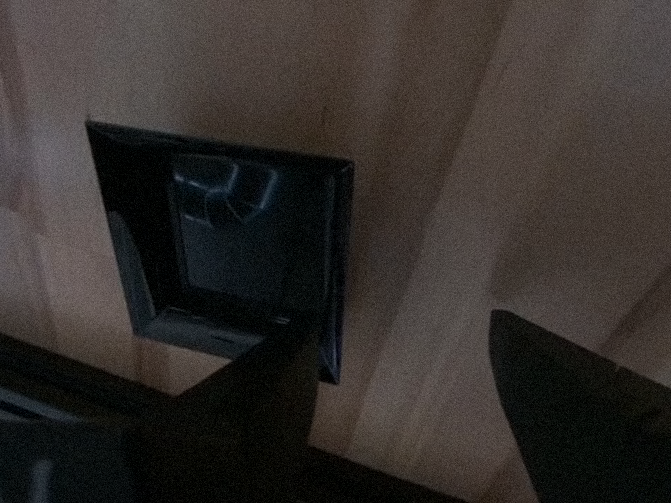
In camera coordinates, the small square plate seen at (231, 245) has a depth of 4.5 in.
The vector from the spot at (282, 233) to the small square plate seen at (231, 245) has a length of 0.6 in.
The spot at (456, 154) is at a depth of 3.8 in.
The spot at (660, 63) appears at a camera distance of 3.1 in.
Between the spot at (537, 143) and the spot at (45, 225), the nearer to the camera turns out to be the spot at (537, 143).
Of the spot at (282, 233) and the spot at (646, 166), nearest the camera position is the spot at (646, 166).
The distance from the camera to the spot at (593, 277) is 4.0 in.
